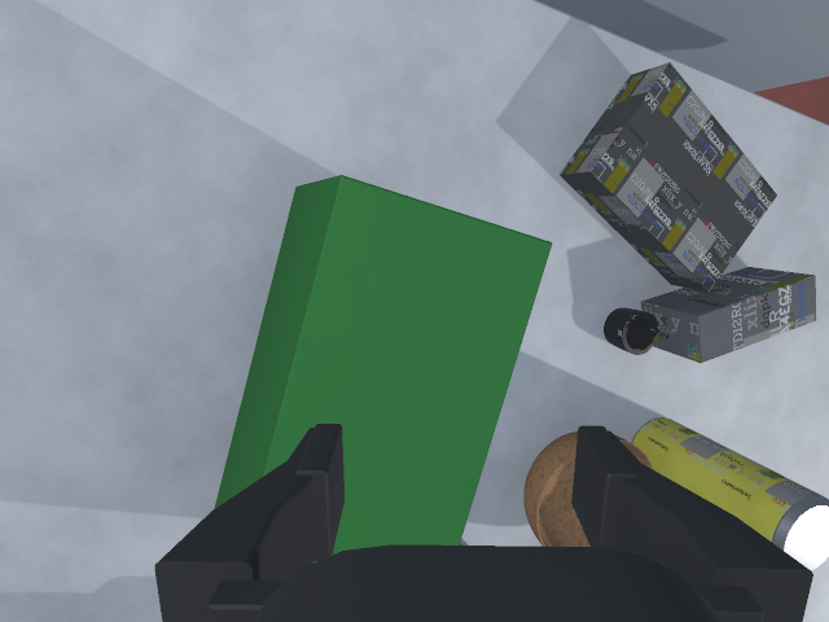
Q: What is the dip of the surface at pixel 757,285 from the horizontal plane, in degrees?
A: About 90°.
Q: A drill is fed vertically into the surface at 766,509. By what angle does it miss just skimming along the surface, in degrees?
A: About 0°.
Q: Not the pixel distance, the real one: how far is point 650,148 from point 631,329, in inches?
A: About 5.4 inches.
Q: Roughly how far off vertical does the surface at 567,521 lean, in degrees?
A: About 43°.
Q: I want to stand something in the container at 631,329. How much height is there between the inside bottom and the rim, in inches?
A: About 0.7 inches.
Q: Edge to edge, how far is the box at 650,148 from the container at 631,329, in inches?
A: About 1.4 inches.
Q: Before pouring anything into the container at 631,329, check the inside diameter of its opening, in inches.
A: About 1.0 inches.
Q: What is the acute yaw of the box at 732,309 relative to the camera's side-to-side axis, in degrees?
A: About 12°.
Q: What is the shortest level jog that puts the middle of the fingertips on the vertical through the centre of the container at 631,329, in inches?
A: About 8.9 inches.
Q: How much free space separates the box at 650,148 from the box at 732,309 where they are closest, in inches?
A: About 0.2 inches.
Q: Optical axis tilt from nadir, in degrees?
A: About 21°.
